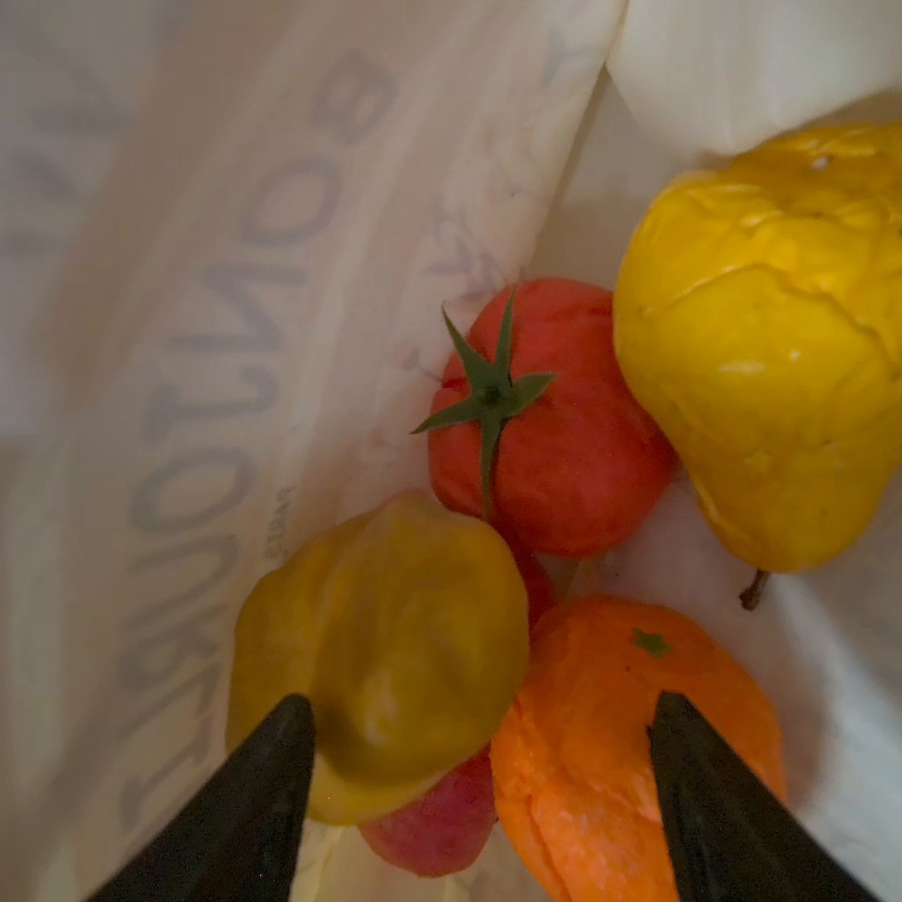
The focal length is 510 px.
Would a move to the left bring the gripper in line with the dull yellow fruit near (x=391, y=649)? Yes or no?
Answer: Yes.
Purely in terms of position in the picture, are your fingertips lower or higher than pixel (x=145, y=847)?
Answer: Higher.
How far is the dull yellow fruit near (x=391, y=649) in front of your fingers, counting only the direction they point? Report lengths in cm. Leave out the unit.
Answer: 1.5
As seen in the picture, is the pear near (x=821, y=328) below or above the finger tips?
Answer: Above.
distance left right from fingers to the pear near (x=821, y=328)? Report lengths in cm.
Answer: right 5.5
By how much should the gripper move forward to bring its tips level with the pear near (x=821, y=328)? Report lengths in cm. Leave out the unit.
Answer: 1.6
